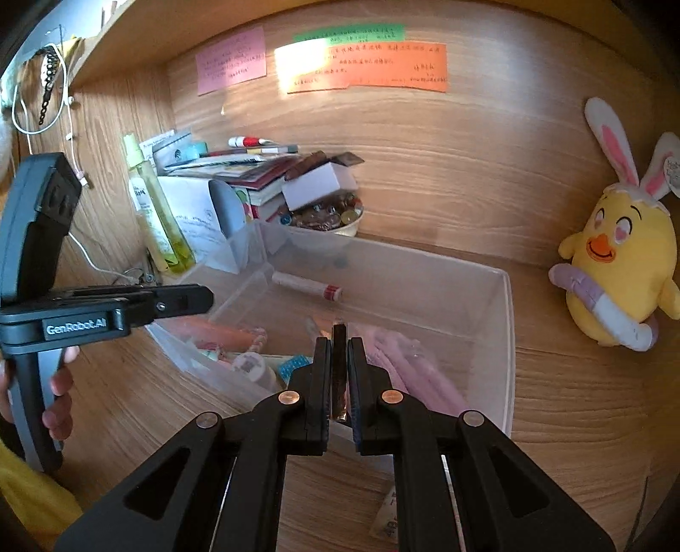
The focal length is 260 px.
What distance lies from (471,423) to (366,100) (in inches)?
13.06

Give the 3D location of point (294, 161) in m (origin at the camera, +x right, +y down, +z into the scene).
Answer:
(-0.053, -0.155, 0.310)

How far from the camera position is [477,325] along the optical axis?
0.218 m

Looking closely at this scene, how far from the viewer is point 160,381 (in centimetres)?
20.4

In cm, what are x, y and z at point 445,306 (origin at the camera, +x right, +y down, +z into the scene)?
(10.2, 2.2, 22.7)

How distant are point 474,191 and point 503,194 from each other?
0.039 metres

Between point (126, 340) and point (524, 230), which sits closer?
point (126, 340)

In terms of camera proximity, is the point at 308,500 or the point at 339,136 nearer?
the point at 308,500

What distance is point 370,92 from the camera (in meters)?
0.254

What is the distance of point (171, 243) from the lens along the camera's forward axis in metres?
0.304

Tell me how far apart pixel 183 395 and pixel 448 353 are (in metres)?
0.242

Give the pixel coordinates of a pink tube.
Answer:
[221, 336]

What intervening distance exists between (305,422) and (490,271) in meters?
0.185

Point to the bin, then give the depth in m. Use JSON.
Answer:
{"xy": [508, 340], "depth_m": 0.133}

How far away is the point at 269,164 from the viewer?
0.888 feet

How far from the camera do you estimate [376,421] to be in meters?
0.071

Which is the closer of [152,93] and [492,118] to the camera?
[492,118]

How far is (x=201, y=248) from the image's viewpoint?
0.335m

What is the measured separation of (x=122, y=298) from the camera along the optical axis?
0.102m
